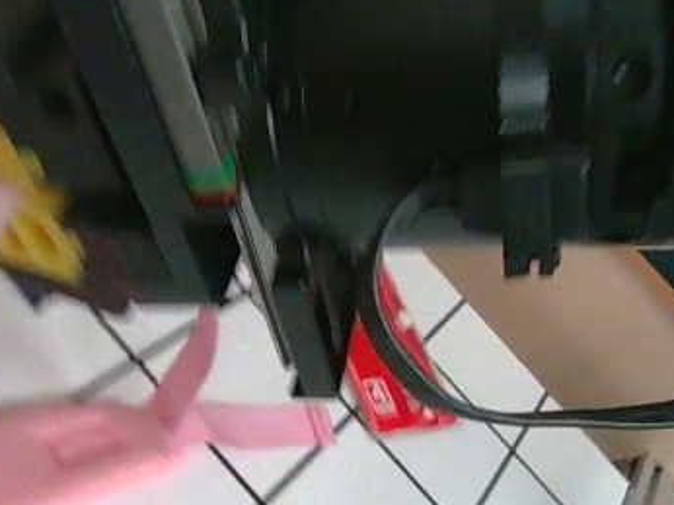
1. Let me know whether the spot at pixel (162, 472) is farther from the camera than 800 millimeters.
No.
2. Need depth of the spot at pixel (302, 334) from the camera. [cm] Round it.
About 14 centimeters from the camera.
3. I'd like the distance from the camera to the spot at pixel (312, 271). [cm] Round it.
13 centimeters from the camera.
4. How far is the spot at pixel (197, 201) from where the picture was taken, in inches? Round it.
It's roughly 5 inches from the lens.
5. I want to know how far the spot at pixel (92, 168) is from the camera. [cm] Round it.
I'd estimate 12 centimeters.
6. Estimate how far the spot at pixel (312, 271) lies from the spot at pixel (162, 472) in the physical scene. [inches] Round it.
My estimate is 11 inches.
